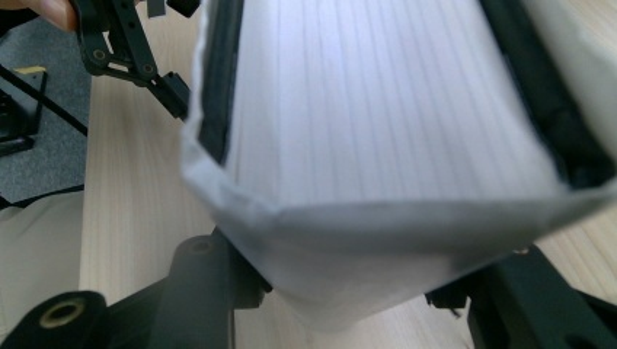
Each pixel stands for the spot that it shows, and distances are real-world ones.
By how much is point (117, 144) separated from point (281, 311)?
20.5cm

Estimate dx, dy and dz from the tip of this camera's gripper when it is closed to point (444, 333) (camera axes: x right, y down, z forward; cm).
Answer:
(8.2, 9.7, 9.5)

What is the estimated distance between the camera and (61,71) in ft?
3.697

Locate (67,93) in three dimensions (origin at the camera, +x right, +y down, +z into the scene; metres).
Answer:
(-0.827, -0.281, 1.081)

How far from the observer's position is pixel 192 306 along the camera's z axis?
57mm

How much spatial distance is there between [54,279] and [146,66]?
0.795 ft

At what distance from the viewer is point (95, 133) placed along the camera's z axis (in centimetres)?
28.8

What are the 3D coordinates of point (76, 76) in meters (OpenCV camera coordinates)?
(-0.822, -0.353, 1.115)

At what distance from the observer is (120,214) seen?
0.250 metres

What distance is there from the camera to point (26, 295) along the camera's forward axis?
27.9 centimetres

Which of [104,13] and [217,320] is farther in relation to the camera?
[104,13]

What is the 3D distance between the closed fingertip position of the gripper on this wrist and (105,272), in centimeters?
20.6

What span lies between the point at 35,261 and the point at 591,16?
616mm

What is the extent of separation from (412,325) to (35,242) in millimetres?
344

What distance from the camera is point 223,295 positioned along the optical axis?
0.060 meters

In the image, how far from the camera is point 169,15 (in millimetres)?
359

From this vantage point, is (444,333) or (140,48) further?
(444,333)

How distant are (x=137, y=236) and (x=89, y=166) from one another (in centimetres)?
8.4

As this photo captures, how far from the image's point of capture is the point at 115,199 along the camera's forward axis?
10.09 inches

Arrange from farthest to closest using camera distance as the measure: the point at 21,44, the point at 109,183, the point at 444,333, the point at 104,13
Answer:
the point at 21,44 > the point at 109,183 > the point at 444,333 > the point at 104,13

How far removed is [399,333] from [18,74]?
147.4cm

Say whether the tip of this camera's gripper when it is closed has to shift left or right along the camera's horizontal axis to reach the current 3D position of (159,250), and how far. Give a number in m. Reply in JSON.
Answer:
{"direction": "left", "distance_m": 0.120}

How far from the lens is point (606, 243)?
0.759 feet

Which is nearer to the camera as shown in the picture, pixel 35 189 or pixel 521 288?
pixel 521 288

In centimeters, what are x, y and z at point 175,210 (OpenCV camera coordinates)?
(-10.5, 2.8, 25.2)

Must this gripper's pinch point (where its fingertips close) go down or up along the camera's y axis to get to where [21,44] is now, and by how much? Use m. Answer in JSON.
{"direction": "up", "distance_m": 0.506}

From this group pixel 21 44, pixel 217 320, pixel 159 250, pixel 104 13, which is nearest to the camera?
pixel 217 320
